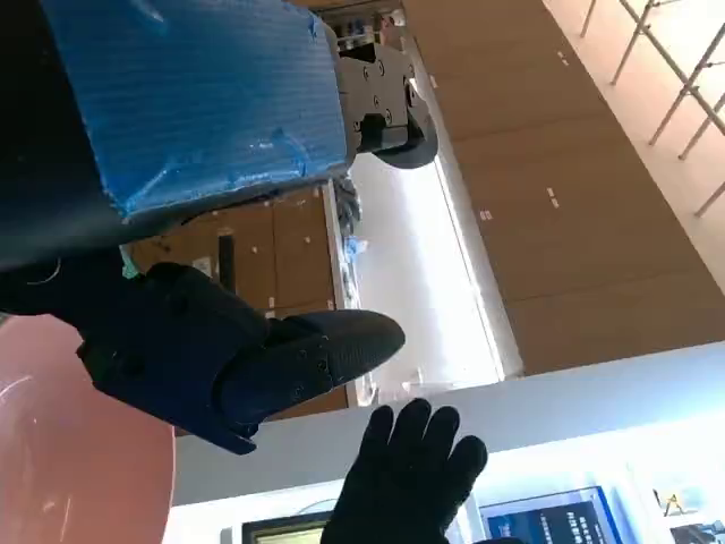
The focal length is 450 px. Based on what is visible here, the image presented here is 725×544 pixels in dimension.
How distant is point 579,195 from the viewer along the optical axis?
6.529 feet

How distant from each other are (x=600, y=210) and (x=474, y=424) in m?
1.37

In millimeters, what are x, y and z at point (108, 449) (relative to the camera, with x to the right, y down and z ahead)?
(-163, 113, 284)

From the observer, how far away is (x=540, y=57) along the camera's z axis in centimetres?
248.3

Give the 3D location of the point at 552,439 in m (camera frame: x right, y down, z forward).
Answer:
(0.417, 0.358, 0.962)

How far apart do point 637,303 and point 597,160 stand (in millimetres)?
748

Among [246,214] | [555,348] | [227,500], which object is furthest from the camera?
[246,214]

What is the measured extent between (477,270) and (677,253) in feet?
2.61

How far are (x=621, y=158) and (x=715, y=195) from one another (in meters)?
0.68

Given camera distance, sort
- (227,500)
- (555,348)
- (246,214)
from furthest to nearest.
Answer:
(246,214) > (555,348) > (227,500)

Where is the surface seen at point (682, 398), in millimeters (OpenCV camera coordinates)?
(701, 269, 959)

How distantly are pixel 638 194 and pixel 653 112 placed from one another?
3.405 feet

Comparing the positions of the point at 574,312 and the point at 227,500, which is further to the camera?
the point at 574,312

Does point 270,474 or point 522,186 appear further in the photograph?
point 522,186

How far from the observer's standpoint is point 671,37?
2635 mm

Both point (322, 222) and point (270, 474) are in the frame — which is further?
point (322, 222)

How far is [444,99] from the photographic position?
242.7 cm

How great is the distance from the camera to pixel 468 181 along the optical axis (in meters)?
2.12

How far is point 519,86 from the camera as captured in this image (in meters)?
2.39

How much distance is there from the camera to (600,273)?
178.8cm

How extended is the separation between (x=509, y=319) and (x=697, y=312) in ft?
2.26

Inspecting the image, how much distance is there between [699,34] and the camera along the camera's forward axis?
2490mm

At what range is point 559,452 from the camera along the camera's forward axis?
979 millimetres
